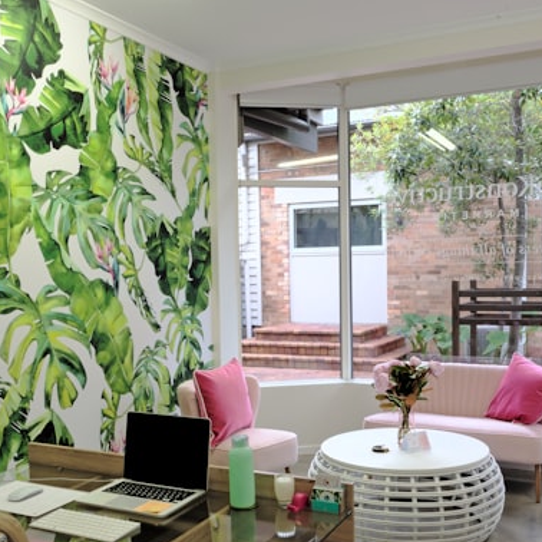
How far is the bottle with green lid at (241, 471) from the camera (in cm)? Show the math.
Endpoints: (240, 432), (242, 510)
True size ~ 25.4 cm
Apparent size = sqrt((242 - 240)**2 + (510 - 432)**2) = 78 px
Focal length ~ 690 px
Depth = focal length * true size / apparent size = 690 * 25.4 / 78 = 224.7 cm
